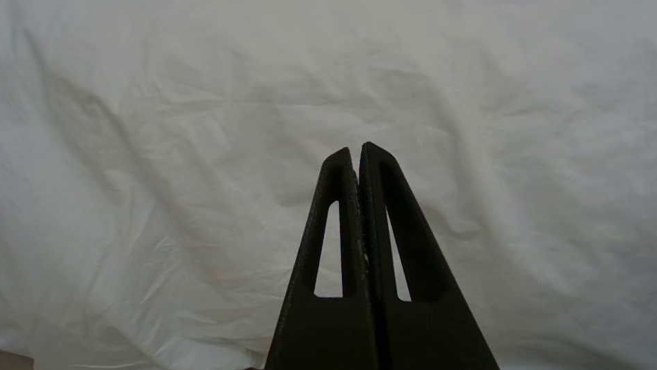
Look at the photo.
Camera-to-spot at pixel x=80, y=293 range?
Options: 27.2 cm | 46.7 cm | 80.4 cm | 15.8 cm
46.7 cm
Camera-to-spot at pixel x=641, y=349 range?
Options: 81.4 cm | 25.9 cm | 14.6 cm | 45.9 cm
45.9 cm
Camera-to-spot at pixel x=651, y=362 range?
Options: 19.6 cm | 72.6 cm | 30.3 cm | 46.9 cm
46.9 cm
